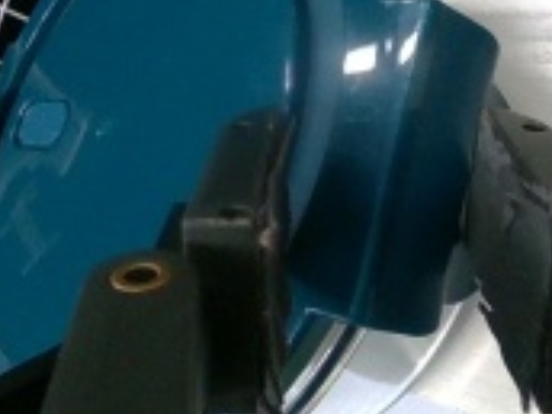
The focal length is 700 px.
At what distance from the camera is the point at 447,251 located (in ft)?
0.37

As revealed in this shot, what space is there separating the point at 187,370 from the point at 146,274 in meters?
0.02

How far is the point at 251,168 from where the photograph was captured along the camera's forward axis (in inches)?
3.43

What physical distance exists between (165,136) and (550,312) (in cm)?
12.2

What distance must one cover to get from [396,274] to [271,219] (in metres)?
0.04

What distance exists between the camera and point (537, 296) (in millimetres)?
78

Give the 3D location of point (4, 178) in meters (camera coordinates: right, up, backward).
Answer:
(-0.088, 0.010, -0.231)

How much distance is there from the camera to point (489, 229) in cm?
9.5

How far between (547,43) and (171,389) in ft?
1.18

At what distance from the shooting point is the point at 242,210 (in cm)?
7.8

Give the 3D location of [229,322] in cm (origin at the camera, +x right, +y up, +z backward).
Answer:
(-0.5, -1.3, -8.1)

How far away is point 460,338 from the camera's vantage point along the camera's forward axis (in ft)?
1.22

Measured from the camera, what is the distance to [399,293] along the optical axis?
0.11 meters

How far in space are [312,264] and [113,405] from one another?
0.06 meters

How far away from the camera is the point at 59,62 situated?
0.751 feet

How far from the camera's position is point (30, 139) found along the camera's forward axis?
22.4 cm

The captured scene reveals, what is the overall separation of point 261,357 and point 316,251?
31 millimetres

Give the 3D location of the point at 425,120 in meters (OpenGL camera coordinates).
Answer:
(0.024, 0.014, -0.112)
